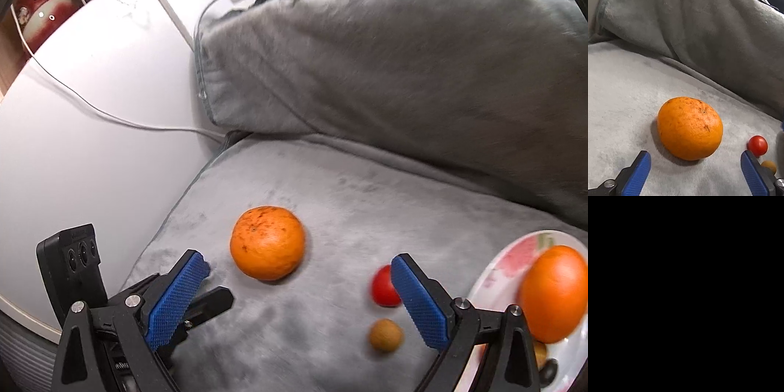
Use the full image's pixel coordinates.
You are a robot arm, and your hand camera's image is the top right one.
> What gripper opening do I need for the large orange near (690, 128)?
About 3 in
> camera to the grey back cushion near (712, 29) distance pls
About 9 in
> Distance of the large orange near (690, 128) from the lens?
About 5 in
